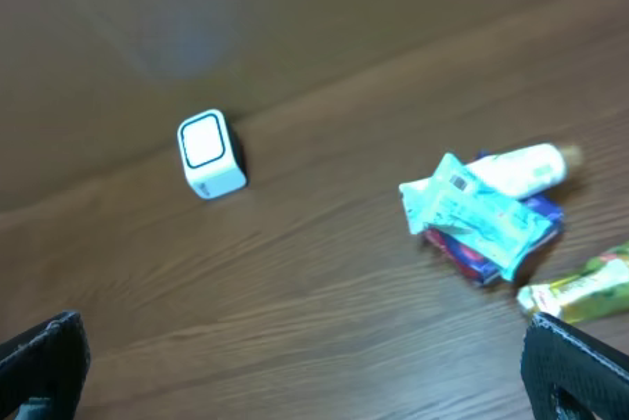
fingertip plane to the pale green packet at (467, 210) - 36 centimeters
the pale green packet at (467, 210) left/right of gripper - Right
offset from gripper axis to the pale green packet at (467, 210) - Right 18 centimeters / down 17 centimeters
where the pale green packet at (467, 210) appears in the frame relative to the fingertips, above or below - Above
